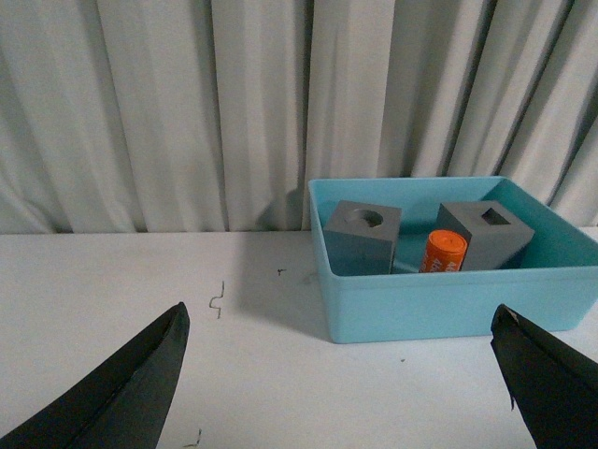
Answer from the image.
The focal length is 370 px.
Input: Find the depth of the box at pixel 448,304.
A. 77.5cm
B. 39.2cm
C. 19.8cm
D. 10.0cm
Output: B.
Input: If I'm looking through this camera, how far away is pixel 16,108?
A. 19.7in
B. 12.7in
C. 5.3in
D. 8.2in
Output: A.
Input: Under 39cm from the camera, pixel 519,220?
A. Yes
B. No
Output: B.
